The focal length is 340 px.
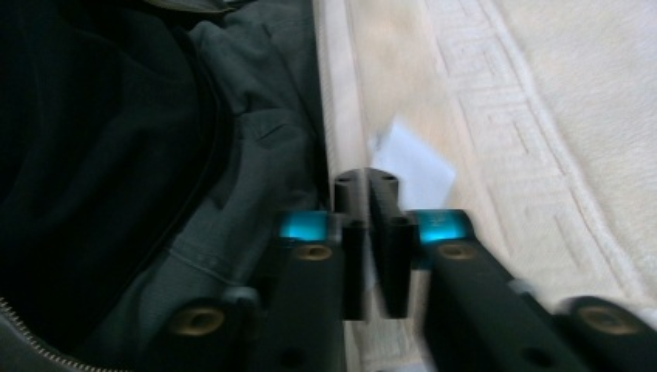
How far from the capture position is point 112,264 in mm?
194

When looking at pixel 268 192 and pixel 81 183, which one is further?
pixel 268 192

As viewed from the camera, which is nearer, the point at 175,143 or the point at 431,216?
the point at 431,216

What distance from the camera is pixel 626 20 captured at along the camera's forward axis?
190 mm

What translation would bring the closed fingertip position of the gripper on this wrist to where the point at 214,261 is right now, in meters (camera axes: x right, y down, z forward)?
(-0.076, 0.038, 0.088)

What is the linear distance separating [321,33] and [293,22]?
146 millimetres

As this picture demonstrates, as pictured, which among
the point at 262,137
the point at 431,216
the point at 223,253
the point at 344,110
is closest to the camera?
the point at 431,216

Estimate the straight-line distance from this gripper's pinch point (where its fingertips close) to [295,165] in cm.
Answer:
14.2

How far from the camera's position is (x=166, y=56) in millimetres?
250

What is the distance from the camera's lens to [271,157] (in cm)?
25.1

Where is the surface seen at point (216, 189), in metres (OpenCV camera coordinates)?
(-0.080, 0.003, 0.241)

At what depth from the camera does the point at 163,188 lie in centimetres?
21.7

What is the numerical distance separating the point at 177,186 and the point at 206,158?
2.9 cm

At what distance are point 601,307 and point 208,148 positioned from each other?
234 millimetres

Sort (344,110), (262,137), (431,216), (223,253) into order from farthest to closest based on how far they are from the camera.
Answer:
(262,137) → (223,253) → (344,110) → (431,216)

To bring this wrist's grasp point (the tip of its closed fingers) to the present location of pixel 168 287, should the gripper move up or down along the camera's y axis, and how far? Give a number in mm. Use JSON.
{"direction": "down", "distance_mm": 52}

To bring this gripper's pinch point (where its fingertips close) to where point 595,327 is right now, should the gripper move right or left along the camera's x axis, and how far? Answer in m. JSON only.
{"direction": "right", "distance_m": 0.033}

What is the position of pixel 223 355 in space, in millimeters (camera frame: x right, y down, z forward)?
(-15, 25, 49)

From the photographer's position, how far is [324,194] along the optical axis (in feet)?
0.836

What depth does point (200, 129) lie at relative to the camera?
237 millimetres

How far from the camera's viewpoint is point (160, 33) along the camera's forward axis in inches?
10.24

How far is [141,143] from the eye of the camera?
8.26 inches

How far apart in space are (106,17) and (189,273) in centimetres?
20.1

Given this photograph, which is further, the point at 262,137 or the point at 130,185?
the point at 262,137

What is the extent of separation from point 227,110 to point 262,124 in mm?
31

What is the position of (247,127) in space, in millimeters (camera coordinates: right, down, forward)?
(-71, -51, 296)

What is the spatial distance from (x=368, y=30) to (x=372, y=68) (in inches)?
1.32
